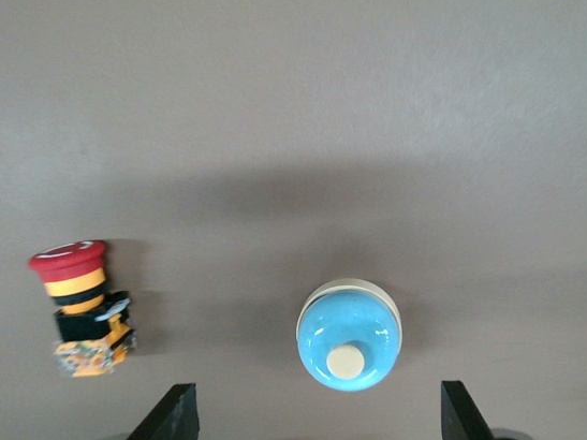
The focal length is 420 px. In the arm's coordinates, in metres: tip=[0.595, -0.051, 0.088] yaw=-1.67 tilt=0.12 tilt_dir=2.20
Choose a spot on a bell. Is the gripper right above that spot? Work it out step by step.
Bell: pixel (349, 338)
Going straight down, the gripper lands at: (334, 327)
Offset right in the picture ≈ 0.008 m
Offset up in the picture ≈ -0.005 m
Picture right, in the arm's axes = (cos(yaw), sin(yaw)) = (cos(-1.67), sin(-1.67)) = (-0.099, -0.995)
Picture up, in the arm's axes = (-sin(yaw), cos(yaw)) = (0.995, -0.099)
Move = offset right × picture right + offset up × picture up = 0.008 × (-0.099, -0.995) + (-0.005) × (0.995, -0.099) = (-0.006, -0.007) m
Target = tip + move = (0.595, -0.051) + (-0.006, -0.007) = (0.589, -0.058) m
Distance to move = √((-0.006)² + (-0.007)²) = 0.009 m
Lined up (within 0.02 m)? 0.009 < 0.02, so yes
